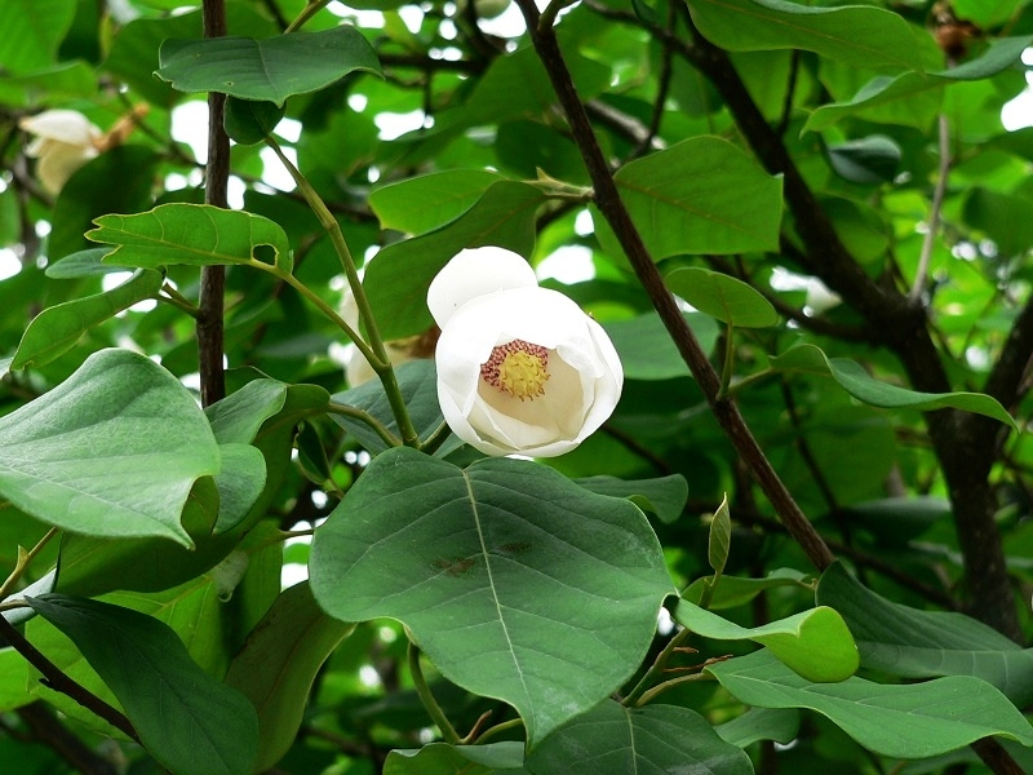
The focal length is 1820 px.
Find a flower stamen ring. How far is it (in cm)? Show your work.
Position in the image: (517, 370)
Opposite edges: (480, 366), (548, 372)
Apparent size = sqrt((548 - 480)^2 + (372 - 366)^2) = 68 px
Real size: about 2.2 cm
Distance from the camera = focal length * real size / apparent size = 1820 * 2.2 / 68 = 58.9 cm
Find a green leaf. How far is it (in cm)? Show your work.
Position in the image: (499, 578)
Opposite edges: (331, 516), (651, 634)
Apparent size = sqrt((651 - 331)^2 + (634 - 516)^2) = 341 px
Real size: about 9.6 cm
Distance from the camera = focal length * real size / apparent size = 1820 * 9.6 / 341 = 51.2 cm
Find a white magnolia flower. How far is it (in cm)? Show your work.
Position in the image: (518, 359)
Opposite edges: (451, 261), (577, 442)
Apparent size = sqrt((577 - 451)^2 + (442 - 261)^2) = 221 px
Real size: about 6.9 cm
Distance from the camera = focal length * real size / apparent size = 1820 * 6.9 / 221 = 56.8 cm
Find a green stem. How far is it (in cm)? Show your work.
Position in the image: (362, 301)
Opposite edges: (269, 136), (416, 446)
Apparent size = sqrt((416 - 269)^2 + (446 - 136)^2) = 343 px
Real size: about 11.0 cm
Distance from the camera = focal length * real size / apparent size = 1820 * 11.0 / 343 = 58.4 cm
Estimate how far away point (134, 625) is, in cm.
55.7
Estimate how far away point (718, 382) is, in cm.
65.0
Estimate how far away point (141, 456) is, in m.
0.471
